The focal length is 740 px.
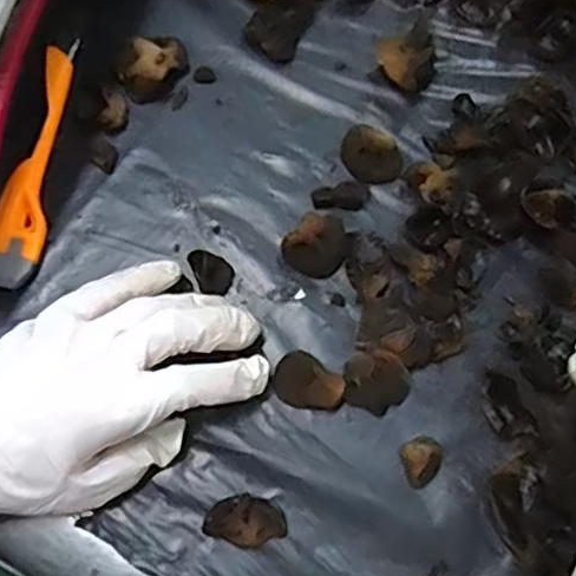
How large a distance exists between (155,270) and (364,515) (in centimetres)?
16.4

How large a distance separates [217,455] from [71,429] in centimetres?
8.5

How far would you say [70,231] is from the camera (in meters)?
0.413

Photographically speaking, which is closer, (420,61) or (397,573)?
(397,573)

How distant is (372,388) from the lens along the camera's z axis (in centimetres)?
38.2

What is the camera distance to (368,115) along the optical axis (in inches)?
16.99

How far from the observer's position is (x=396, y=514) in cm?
37.6

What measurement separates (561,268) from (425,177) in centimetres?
8.9

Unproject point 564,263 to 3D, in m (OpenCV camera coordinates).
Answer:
(0.146, -0.013, 0.387)

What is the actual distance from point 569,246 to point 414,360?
0.101 m

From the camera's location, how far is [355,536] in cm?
37.4

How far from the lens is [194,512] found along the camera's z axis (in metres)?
0.376

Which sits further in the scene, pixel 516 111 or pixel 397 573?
pixel 516 111

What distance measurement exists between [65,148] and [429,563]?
0.297 metres

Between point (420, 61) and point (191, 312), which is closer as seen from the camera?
point (191, 312)

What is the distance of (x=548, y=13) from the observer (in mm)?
436

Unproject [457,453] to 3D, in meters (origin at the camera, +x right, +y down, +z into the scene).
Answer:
(0.088, 0.086, 0.385)

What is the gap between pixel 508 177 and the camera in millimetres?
394

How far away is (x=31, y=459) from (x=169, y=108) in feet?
0.696

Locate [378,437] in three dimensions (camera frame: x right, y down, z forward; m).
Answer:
(0.047, 0.078, 0.387)

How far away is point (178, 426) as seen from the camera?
370mm
